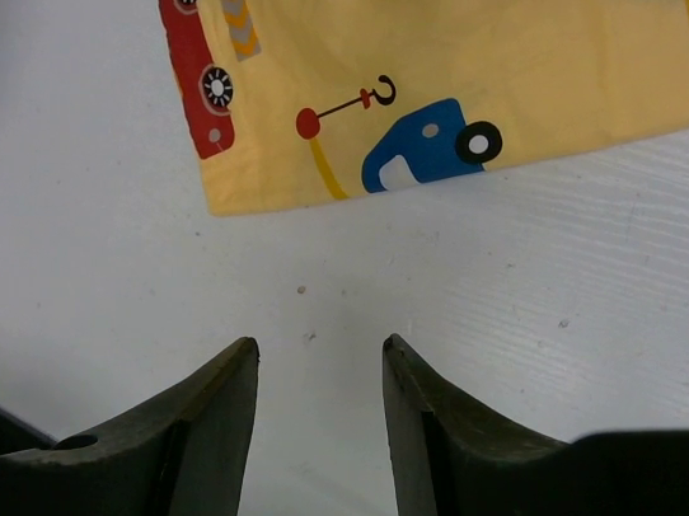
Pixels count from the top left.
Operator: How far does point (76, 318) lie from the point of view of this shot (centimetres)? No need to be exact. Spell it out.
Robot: thirty-five centimetres
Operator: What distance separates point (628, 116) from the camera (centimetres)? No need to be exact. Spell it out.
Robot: nineteen centimetres
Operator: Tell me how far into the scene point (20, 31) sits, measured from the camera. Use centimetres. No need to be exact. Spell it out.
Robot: thirty centimetres
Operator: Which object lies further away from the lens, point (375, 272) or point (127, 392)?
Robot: point (127, 392)
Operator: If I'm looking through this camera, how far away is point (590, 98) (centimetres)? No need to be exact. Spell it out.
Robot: nineteen centimetres
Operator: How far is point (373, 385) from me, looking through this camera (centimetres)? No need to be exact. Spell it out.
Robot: twenty-seven centimetres
